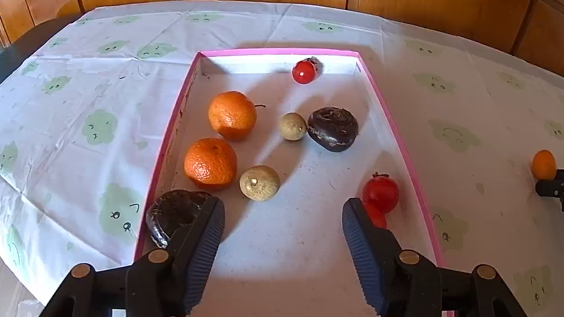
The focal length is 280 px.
[request] Would you mind estimating how wide the orange at (231, 112) is?
[reply] about 41 millimeters
[request] Say the depth of the pink-rimmed tray at (283, 311).
[reply] about 143 millimeters
